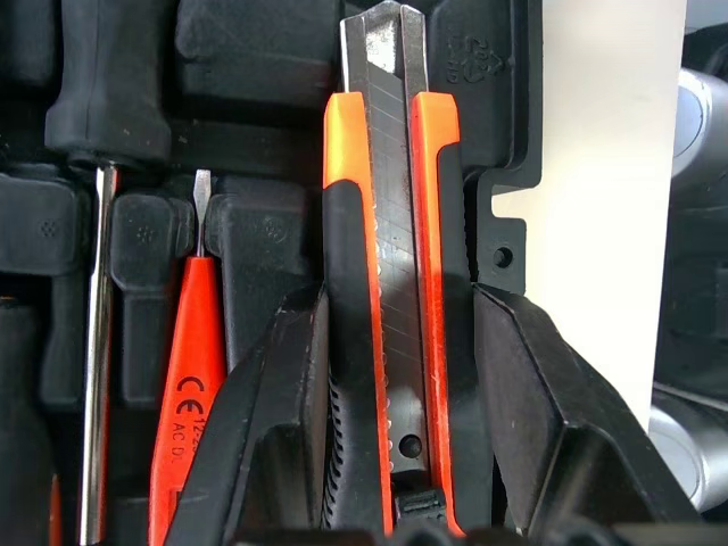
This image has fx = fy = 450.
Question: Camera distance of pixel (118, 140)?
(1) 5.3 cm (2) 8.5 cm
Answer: 2

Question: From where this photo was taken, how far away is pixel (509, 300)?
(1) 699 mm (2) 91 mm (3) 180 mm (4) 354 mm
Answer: 2

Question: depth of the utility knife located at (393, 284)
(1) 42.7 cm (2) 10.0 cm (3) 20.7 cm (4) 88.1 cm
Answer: 2

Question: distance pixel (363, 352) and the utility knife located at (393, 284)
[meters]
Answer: 0.016 m

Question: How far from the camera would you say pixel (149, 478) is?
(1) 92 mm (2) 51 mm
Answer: 1

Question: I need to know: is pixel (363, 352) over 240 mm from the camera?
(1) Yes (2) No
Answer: 2

